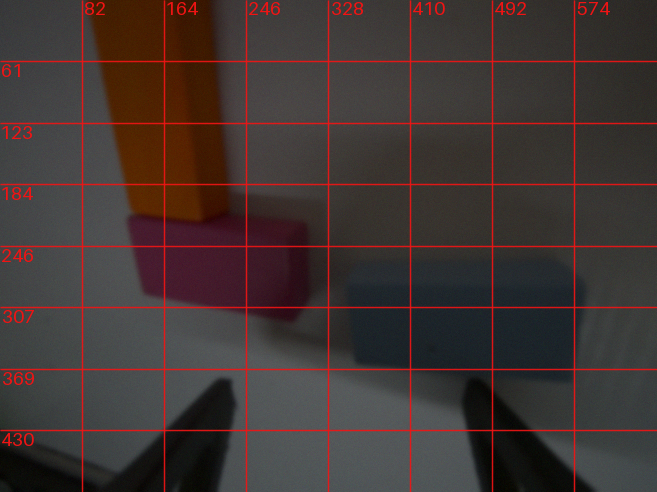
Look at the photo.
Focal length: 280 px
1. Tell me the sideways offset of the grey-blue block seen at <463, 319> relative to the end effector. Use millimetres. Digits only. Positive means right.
32
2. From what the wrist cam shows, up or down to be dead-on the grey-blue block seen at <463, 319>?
up
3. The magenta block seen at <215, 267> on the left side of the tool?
yep
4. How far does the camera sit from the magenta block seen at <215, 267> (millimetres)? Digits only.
92
